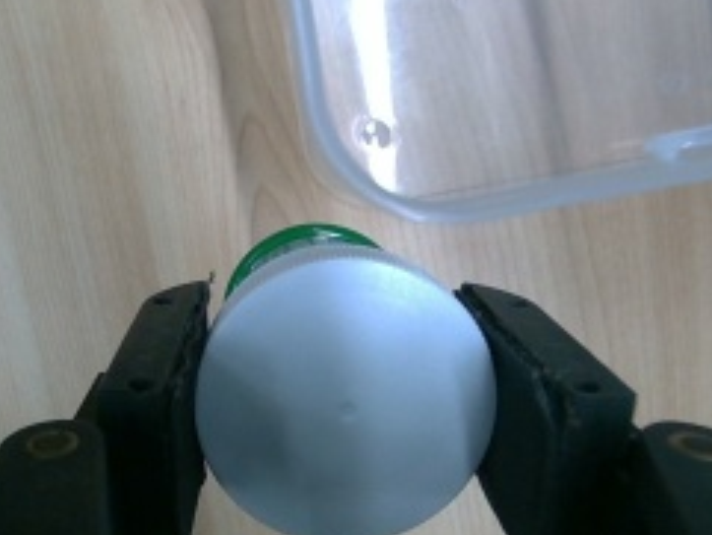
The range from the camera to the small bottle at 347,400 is 3 inches.
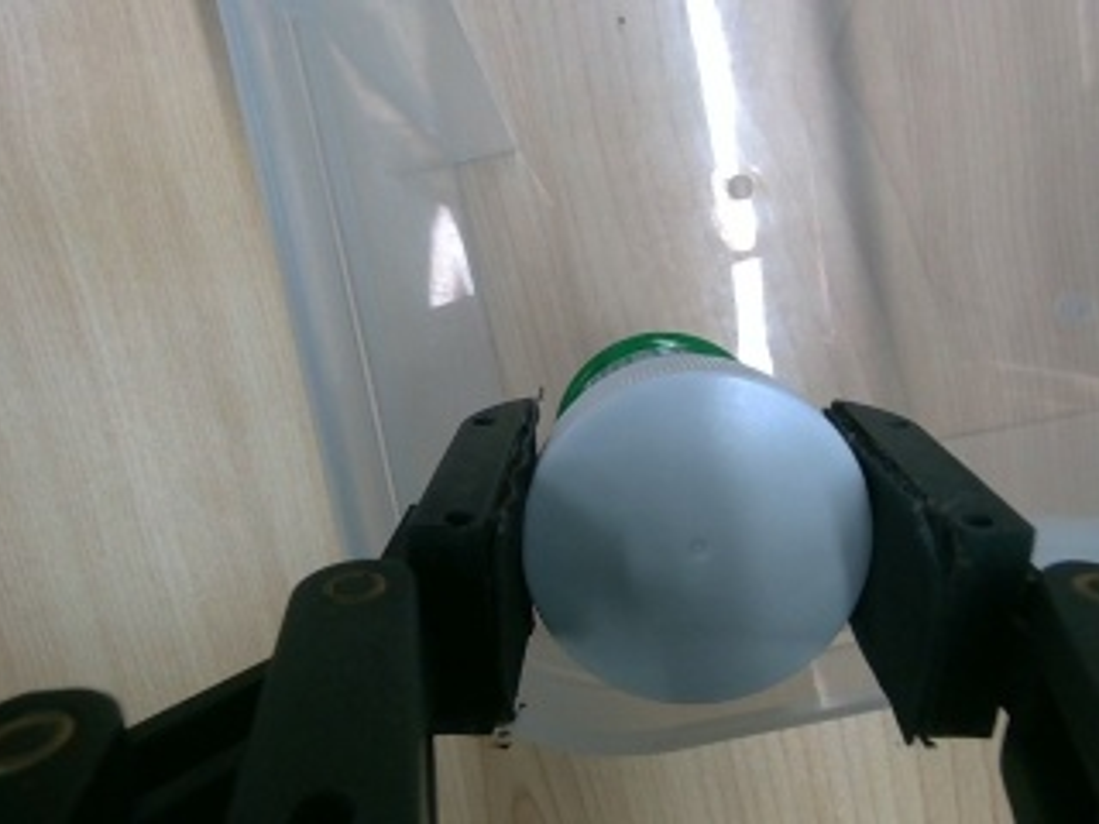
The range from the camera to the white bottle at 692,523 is 3 inches.
